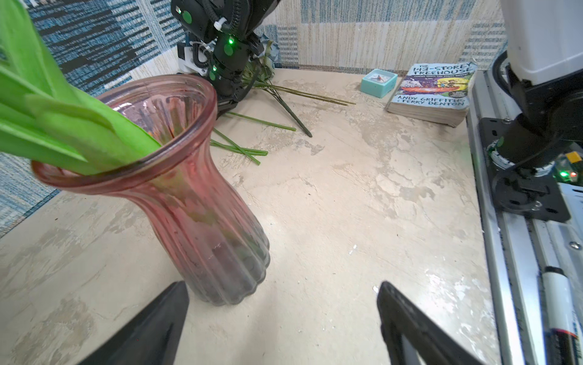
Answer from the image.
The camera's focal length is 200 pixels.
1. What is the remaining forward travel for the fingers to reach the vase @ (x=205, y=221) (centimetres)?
~6.6 centimetres
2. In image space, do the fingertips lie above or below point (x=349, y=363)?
Above
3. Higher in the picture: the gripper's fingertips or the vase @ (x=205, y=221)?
The vase @ (x=205, y=221)
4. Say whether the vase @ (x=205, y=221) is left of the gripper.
Yes
